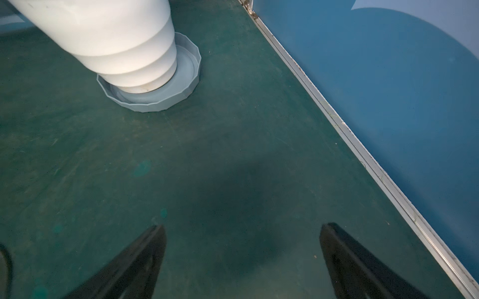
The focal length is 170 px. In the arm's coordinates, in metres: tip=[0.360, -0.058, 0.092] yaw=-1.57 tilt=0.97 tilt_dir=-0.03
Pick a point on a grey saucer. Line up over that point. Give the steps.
Grey saucer: pixel (157, 100)
Going straight down, the gripper lands at: (235, 242)
Offset right in the image ≈ -0.108 m
Offset up in the image ≈ 0.154 m
Image right, in the arm's axes = (cos(yaw), sin(yaw)) = (cos(-1.57), sin(-1.57)) = (0.001, -1.000)
Image up, in the arm's axes = (-sin(yaw), cos(yaw)) = (1.000, 0.001)
Move = offset right × image right + offset up × image up = -0.108 × (0.001, -1.000) + 0.154 × (1.000, 0.001) = (0.154, 0.108) m
Target = tip + move = (0.360, -0.058) + (0.154, 0.108) = (0.514, 0.050) m
Distance to move = √(0.154² + 0.108²) = 0.188 m
Lined up to begin with (within 0.02 m)? 0.188 ≥ 0.02, so no
